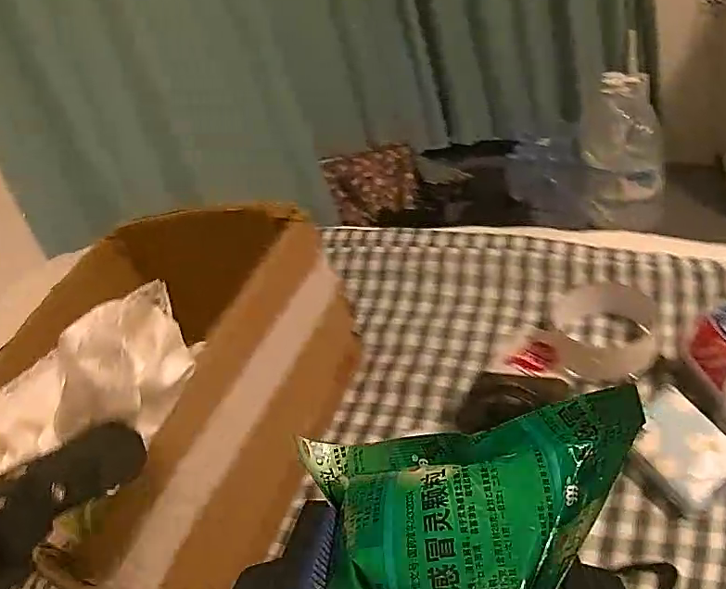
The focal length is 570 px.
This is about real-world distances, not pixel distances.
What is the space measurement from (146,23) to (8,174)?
0.407m

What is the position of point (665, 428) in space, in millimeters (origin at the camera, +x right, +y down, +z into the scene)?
(179, 76, 299)

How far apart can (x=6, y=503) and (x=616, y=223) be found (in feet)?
5.258

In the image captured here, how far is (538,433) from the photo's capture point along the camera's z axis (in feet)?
0.334

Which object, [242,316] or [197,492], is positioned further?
[242,316]

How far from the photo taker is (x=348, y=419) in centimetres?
42.1

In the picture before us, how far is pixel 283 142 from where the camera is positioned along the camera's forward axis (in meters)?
1.421

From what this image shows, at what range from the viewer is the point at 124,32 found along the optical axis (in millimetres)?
968

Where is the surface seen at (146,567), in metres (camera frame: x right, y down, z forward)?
(-0.109, 0.128, 0.242)

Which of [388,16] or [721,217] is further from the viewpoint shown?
[388,16]

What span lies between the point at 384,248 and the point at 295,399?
211mm

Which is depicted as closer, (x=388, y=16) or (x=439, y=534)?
(x=439, y=534)

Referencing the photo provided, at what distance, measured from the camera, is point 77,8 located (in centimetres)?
87.5

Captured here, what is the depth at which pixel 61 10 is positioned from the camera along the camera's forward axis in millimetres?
850

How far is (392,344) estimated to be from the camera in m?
0.462

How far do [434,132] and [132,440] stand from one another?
2130mm

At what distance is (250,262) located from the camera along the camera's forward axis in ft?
1.425

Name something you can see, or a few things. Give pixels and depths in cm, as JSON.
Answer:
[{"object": "crinkly green packet", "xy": [477, 527], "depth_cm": 8.9}]
